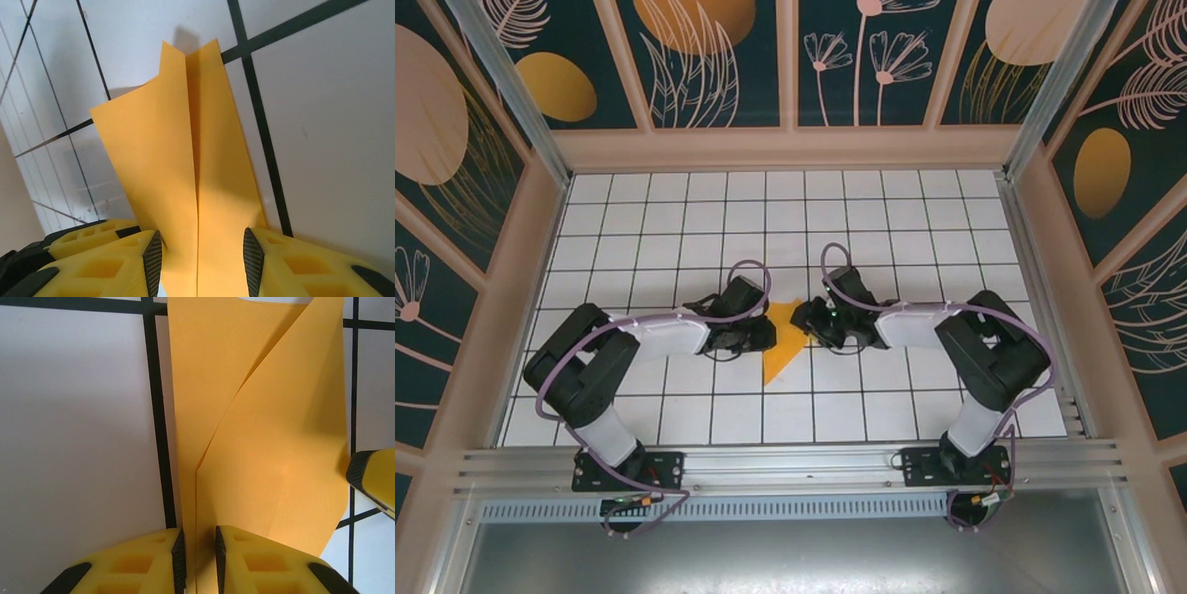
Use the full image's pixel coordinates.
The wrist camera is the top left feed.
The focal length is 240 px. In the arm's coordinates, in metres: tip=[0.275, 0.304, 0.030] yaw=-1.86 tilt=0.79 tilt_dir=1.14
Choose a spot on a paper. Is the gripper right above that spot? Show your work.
Paper: at (179, 154)
Where the gripper would land: (231, 220)
Offset right in the picture ≈ -0.030 m
Offset up in the picture ≈ 0.022 m
Picture right, in the arm's axes = (cos(yaw), sin(yaw)) = (cos(-1.86), sin(-1.86)) = (-0.285, -0.958)
Picture up, in the arm's axes = (-sin(yaw), cos(yaw)) = (0.958, -0.285)
Move = offset right · picture right + offset up · picture up = -0.030 · (-0.285, -0.958) + 0.022 · (0.958, -0.285) = (0.030, 0.022) m
Target = tip + move = (0.275, 0.304) + (0.030, 0.022) = (0.305, 0.326) m
Length of the move = √(0.030² + 0.022²) = 0.037 m
Lined up (within 0.02 m)? 0.037 ≥ 0.02, so no
